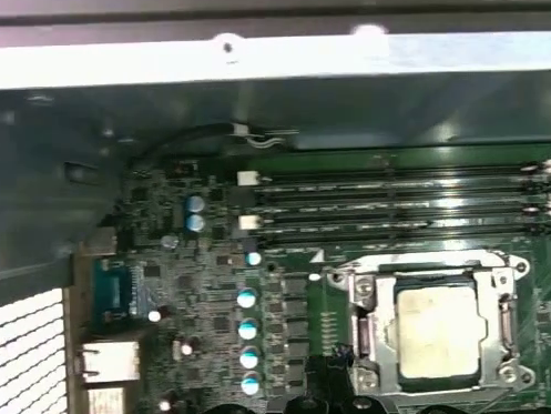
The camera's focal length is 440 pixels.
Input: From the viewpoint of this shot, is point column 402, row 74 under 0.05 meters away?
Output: Nope.
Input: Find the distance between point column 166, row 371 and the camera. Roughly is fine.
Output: 0.22 meters.
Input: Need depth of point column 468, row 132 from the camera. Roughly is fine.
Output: 0.20 meters.
